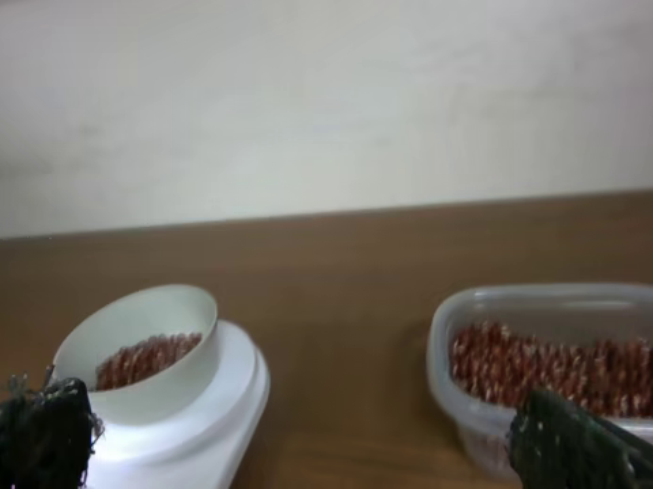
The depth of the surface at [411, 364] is 14 in.
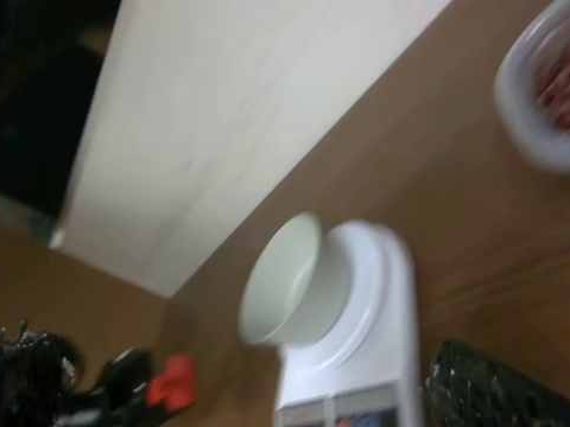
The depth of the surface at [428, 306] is 12 in.
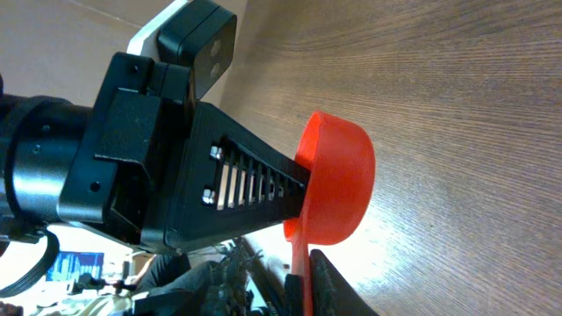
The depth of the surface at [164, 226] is 4 in.
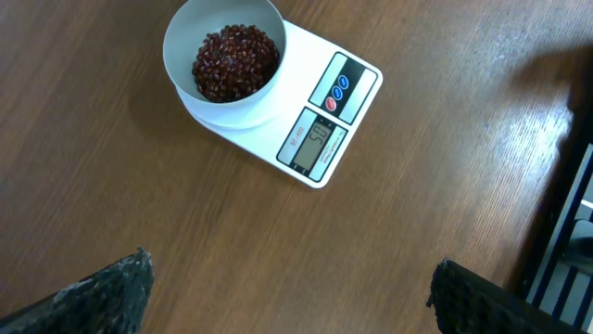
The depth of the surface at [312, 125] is 13 in.
